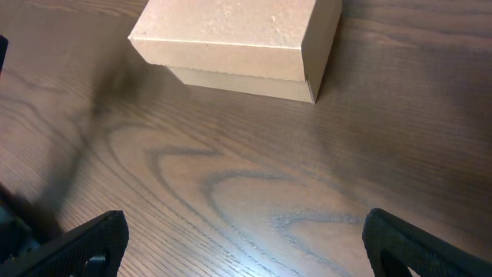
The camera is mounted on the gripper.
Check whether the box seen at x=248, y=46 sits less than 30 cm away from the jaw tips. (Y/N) Y
